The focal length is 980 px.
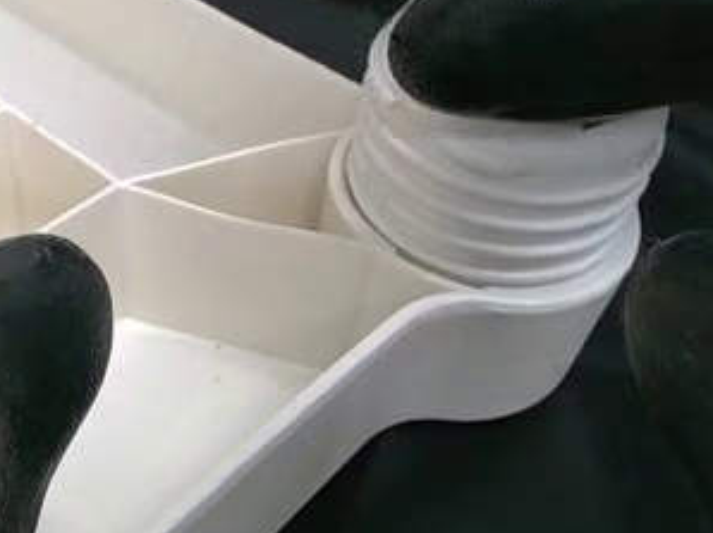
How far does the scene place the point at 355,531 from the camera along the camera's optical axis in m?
0.167

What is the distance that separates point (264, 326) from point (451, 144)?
53 mm

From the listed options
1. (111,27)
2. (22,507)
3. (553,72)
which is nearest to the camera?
(22,507)

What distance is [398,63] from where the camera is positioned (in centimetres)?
13.6

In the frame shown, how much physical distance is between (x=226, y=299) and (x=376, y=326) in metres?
0.028

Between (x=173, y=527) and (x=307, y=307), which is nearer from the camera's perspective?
(x=173, y=527)

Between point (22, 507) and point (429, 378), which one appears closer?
point (22, 507)

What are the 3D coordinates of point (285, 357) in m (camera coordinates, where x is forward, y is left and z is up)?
(0.178, 0.013, -0.017)

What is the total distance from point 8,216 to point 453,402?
91 mm

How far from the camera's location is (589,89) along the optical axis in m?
0.123

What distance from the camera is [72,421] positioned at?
87mm

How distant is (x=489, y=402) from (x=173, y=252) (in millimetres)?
63

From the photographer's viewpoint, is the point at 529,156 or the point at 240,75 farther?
the point at 240,75

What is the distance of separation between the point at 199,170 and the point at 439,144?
4.9 centimetres

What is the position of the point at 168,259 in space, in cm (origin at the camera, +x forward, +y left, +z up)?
(17.3, 3.4, 0.1)

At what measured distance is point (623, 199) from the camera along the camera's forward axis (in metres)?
0.154

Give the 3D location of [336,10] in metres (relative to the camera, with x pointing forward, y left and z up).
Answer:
(0.274, 0.006, 0.073)

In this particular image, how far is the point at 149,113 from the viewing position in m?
0.235

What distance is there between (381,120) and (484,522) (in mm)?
72

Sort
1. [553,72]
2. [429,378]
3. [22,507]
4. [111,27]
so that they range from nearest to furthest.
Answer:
[22,507]
[553,72]
[429,378]
[111,27]

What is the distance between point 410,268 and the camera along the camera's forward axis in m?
0.160

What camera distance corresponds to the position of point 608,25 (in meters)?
0.116

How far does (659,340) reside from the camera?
0.095m
